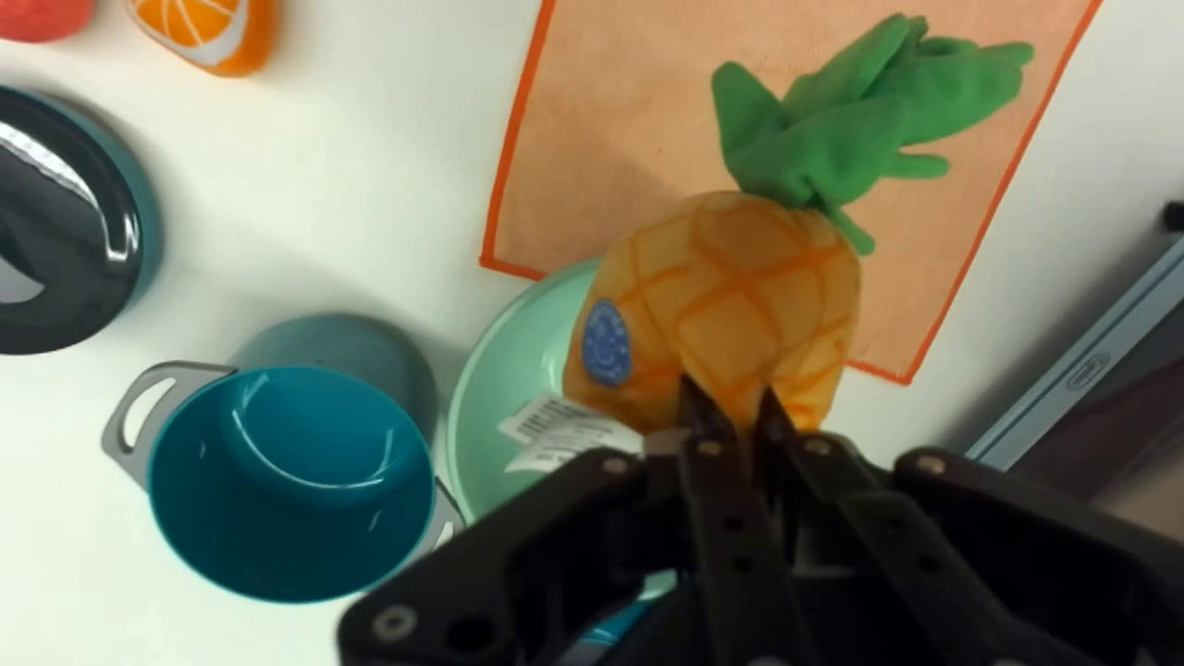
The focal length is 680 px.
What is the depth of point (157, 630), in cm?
38.2
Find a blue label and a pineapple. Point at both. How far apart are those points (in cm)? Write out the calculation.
Blue label: pixel (605, 342), depth ≈ 17.3 cm
Pineapple: pixel (732, 301), depth ≈ 15.5 cm
Gap in the image plane ≈ 3.0 cm
Depth gap = 17.3 − 15.5 = 1.8 cm
Total distance = √(gap in the image plane² + depth gap²) = √(3.0² + 1.8²) = 3.5 cm
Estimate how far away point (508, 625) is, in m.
0.087
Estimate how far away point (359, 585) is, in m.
0.316
